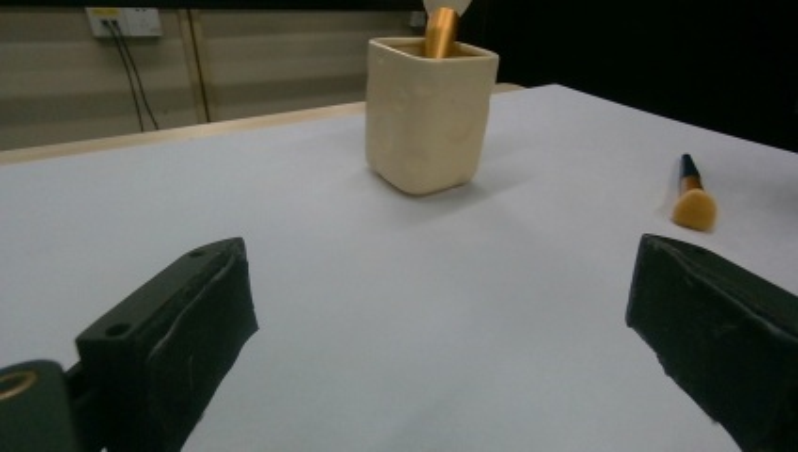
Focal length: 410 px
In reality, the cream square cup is 99 millimetres wide.
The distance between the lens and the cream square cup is 284 millimetres.
